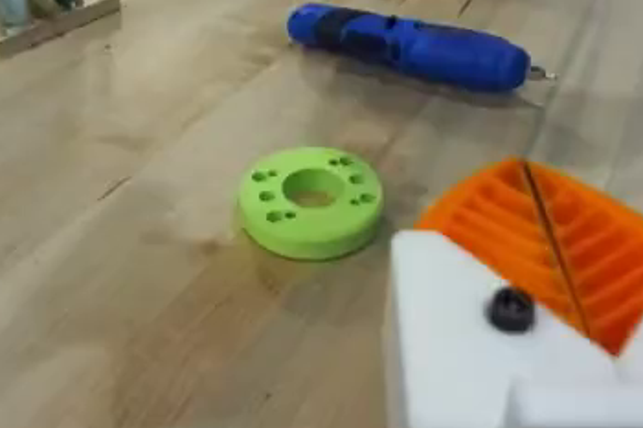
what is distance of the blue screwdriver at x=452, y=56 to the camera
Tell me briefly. The blue screwdriver at x=452, y=56 has a depth from the camera of 20.9 inches.
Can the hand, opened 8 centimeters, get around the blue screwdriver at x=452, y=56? Yes.
